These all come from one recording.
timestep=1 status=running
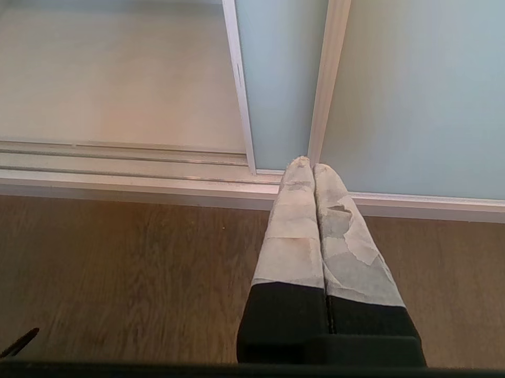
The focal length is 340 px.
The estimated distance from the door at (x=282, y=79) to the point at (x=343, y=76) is 9 cm.
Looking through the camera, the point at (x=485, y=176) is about 58 cm away.
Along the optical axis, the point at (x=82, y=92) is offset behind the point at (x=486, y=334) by 21 cm.
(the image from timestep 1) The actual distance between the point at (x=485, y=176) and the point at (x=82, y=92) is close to 91 cm.
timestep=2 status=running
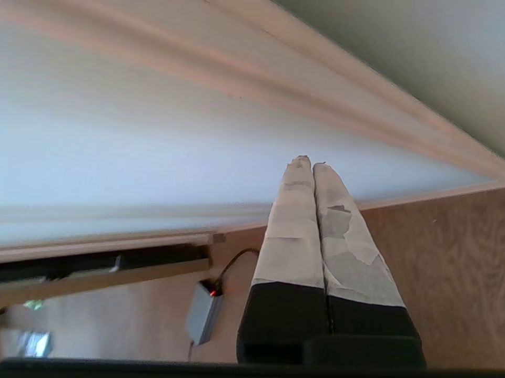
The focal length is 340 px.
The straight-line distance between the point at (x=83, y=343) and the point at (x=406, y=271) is 201 cm.
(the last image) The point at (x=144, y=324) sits 163 cm from the camera.
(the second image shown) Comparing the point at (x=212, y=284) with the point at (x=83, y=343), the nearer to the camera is the point at (x=212, y=284).
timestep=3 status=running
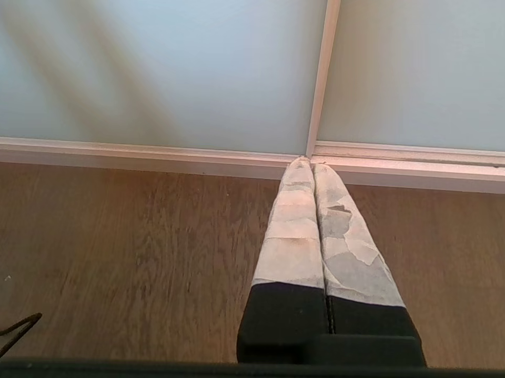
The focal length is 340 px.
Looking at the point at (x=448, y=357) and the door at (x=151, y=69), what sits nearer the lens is the door at (x=151, y=69).
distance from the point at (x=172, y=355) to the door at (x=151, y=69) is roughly 53 cm
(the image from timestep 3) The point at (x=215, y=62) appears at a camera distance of 53 cm.
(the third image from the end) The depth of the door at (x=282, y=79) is 46 cm.
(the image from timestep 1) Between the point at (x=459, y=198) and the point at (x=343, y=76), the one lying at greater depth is the point at (x=459, y=198).
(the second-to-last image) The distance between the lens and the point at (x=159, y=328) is 154 cm.
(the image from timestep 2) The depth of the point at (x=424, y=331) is 77 cm.
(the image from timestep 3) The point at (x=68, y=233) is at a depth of 79 cm.
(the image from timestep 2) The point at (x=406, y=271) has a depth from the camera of 80 cm.
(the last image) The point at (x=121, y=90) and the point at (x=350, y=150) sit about 45 cm from each other.
